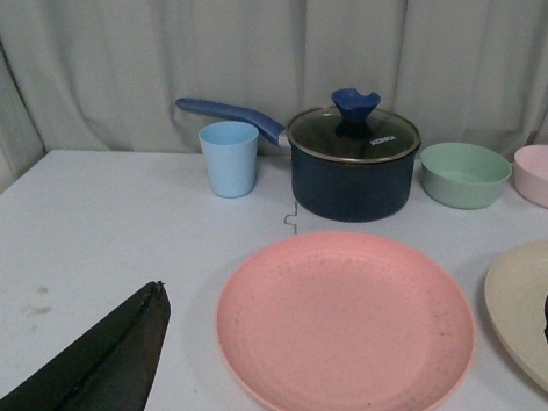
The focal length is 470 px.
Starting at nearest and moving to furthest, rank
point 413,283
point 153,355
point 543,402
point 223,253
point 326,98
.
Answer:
point 153,355, point 543,402, point 413,283, point 223,253, point 326,98

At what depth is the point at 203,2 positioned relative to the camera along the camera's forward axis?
57.1cm

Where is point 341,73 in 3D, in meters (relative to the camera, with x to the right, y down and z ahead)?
(0.092, -0.178, 0.617)

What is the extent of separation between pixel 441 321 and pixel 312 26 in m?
0.384

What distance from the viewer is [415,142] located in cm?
55.2

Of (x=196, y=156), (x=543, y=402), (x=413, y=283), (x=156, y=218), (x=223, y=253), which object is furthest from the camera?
(x=196, y=156)

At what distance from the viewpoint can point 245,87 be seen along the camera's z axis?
0.642 m

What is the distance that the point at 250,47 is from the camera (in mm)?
606

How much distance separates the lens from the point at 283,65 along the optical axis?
2.029 ft

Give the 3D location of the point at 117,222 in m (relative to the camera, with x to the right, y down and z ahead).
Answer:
(-0.192, 0.020, 0.588)

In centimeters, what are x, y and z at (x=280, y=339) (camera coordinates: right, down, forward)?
(0.6, 12.0, 41.9)

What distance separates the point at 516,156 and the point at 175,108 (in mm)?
486

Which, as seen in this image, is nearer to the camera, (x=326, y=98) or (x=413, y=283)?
(x=413, y=283)

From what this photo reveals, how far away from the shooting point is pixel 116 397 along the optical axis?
0.270 ft

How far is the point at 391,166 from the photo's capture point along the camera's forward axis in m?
0.530

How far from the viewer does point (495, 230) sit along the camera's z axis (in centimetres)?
55.5

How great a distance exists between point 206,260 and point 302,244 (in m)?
0.110

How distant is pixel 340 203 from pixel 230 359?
0.815 feet

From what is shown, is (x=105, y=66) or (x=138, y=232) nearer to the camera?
(x=138, y=232)

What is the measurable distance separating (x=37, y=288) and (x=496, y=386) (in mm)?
449

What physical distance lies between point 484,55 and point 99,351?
63.5cm

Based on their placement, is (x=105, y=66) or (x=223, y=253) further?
(x=105, y=66)

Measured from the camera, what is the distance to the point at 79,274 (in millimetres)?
511
